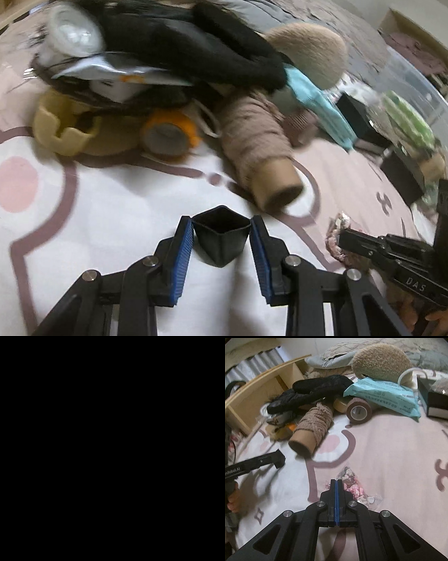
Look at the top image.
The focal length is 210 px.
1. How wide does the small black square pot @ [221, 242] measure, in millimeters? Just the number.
35
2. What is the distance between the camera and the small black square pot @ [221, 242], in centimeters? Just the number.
10.9
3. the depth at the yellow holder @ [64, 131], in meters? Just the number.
0.107
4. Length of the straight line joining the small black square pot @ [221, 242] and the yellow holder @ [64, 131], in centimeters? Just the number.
12.4
